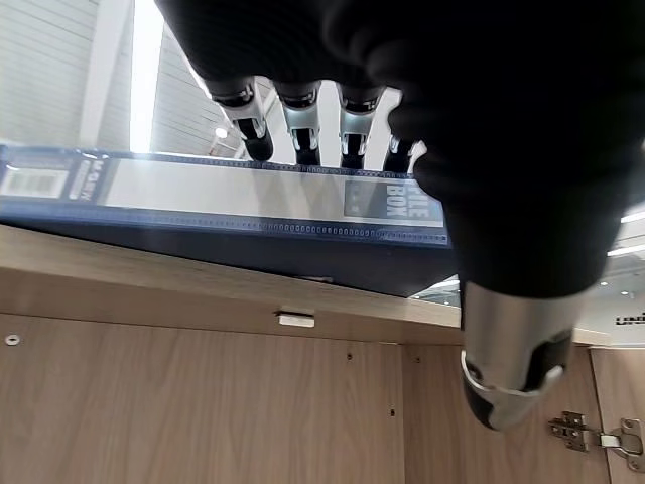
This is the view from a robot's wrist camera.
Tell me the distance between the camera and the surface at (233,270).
166 millimeters

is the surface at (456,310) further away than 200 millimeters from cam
yes

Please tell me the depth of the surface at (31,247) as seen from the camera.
130 millimeters

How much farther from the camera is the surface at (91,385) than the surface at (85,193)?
198 millimeters

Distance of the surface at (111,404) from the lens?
341 millimeters

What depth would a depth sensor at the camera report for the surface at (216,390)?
403 millimeters

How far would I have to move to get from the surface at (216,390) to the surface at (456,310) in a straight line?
313 millimeters

